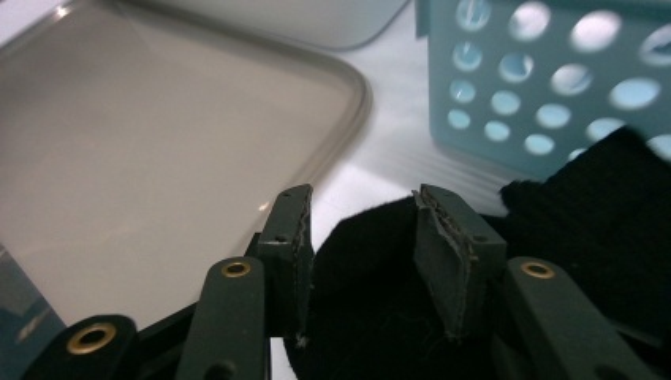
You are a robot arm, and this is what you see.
[request] Say whether point x=483, y=228 sits closer to the lens than the blue basket at x=508, y=87 does.
[reply] yep
[request] Say whether the black cloth at x=572, y=230 sits closer to the lens than point x=135, y=67 does.
[reply] yep
[request] Say whether point x=192, y=24 sits closer to the lens than point x=260, y=184 does.
[reply] nope
